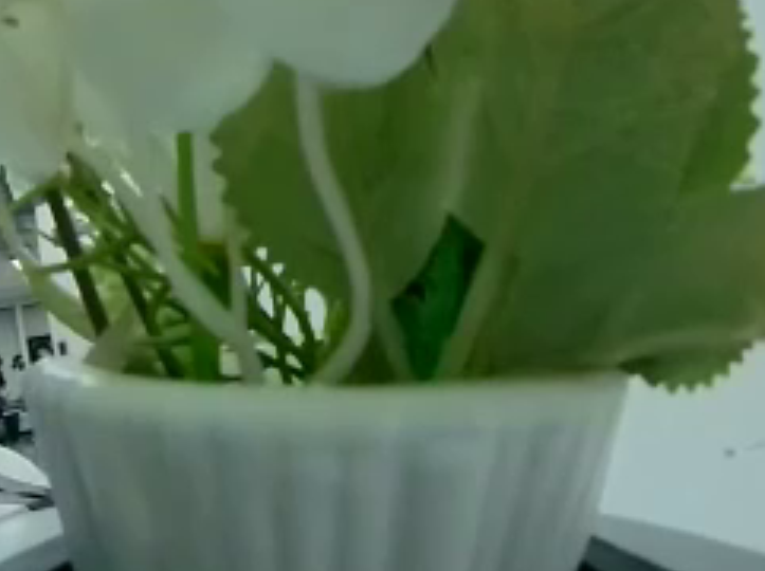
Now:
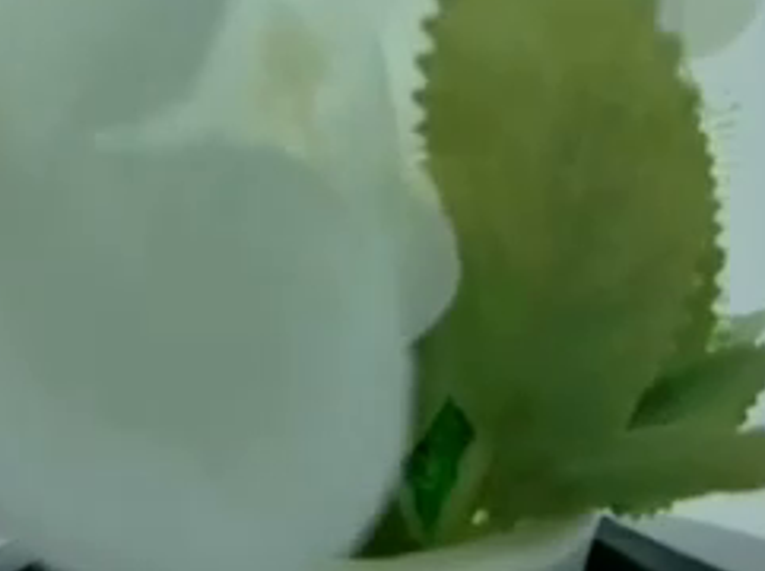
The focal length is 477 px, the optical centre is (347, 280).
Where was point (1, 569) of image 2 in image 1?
on the gripper
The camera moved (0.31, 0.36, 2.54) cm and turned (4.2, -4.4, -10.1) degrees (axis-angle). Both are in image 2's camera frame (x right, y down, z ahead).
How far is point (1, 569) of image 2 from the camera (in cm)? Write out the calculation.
Match in image 1: it moves with the camera, so can't triangulate
Depth by eye ~ 4.9 cm
